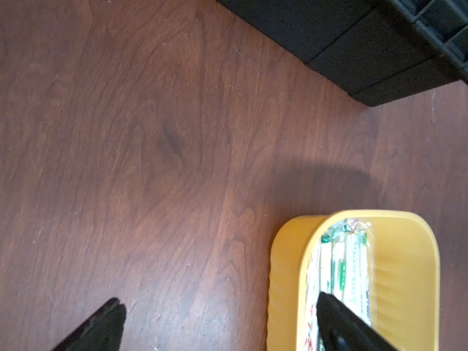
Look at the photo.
Along the image's vertical axis, the black toolbox near (390, 48) is displaced from the shallow yellow plastic tray near (406, 280) in this direction: up.
Horizontally, the gripper falls on this side of the shallow yellow plastic tray near (406, 280) in the photo: left
Compared with the jaws, the black toolbox near (390, 48) is further to the right in the image.
